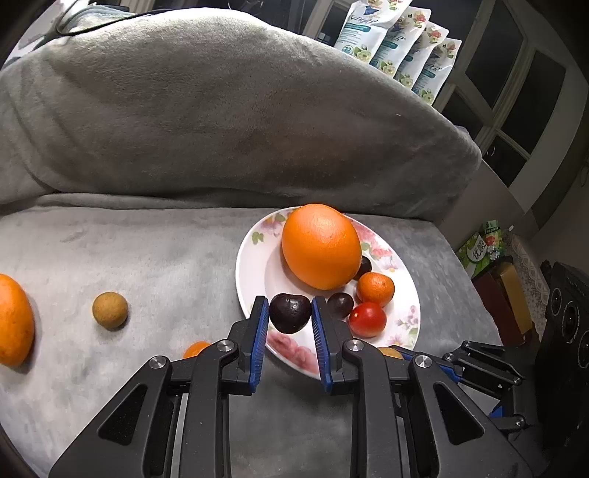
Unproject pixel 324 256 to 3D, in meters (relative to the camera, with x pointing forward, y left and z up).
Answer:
(0.171, -0.026, -0.009)

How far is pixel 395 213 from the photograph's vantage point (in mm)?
348

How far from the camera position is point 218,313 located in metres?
0.166

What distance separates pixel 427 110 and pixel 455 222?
1.316 feet

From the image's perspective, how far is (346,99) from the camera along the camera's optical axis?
183mm

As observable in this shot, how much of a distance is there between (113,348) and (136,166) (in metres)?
0.163

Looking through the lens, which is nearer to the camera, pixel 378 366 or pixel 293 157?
pixel 378 366

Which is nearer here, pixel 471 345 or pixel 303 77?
pixel 471 345

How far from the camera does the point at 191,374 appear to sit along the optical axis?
65mm

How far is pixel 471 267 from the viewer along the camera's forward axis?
0.589 meters

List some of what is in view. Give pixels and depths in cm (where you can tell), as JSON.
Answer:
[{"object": "dark purple plum", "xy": [290, 313], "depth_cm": 11.5}, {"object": "grey cushion", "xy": [221, 110], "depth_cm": 15.8}, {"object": "large orange fruit", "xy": [13, 320]}, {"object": "floral plate", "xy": [254, 272], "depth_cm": 17.6}, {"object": "tan fruit", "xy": [109, 310], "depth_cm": 11.4}]

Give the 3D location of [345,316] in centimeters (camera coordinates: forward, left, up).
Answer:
(18.7, -4.8, -6.3)

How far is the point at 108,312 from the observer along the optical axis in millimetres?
113

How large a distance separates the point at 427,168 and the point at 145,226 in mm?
386

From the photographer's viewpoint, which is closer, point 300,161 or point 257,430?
point 257,430

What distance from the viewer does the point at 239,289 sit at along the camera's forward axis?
15.3 centimetres

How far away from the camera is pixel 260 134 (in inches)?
7.31

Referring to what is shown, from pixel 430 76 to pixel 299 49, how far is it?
0.410m
